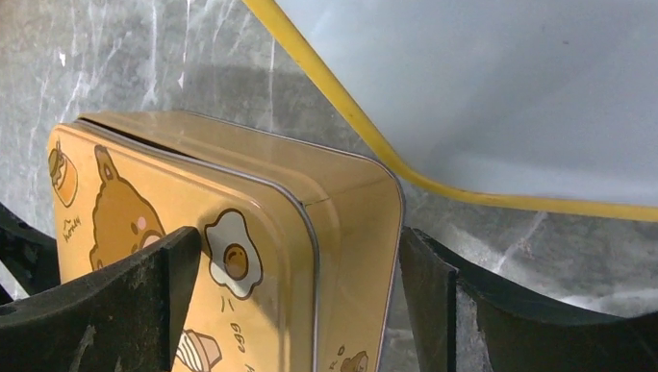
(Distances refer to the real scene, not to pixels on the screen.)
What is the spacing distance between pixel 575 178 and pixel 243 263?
0.096 meters

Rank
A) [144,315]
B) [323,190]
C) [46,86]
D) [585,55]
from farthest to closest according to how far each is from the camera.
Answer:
1. [46,86]
2. [323,190]
3. [144,315]
4. [585,55]

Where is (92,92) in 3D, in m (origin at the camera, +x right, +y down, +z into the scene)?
(-0.191, -0.075, 0.330)

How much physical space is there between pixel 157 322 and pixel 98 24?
0.282 m

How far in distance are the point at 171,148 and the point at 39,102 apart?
1.093 feet

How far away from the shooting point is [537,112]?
84mm

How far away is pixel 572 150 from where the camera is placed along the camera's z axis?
0.091 m

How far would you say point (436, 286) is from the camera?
0.345ft

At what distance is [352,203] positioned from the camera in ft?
0.484

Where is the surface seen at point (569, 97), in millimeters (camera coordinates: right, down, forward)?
(44, -16, 77)

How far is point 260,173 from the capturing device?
0.148m

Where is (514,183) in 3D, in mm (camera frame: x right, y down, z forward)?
(50, -1, 113)

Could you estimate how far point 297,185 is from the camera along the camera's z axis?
0.140m

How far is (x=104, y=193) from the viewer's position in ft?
0.604

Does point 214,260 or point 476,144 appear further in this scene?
point 214,260

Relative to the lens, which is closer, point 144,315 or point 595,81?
point 595,81

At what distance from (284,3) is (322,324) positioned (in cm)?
10.5

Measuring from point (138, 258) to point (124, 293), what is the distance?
0.017 metres

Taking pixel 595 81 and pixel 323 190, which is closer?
pixel 595 81

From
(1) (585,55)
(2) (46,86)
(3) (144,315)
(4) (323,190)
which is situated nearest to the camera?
(1) (585,55)

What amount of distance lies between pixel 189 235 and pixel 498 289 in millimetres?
96

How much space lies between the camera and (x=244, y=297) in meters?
0.137

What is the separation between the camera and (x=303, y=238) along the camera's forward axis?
0.128 metres
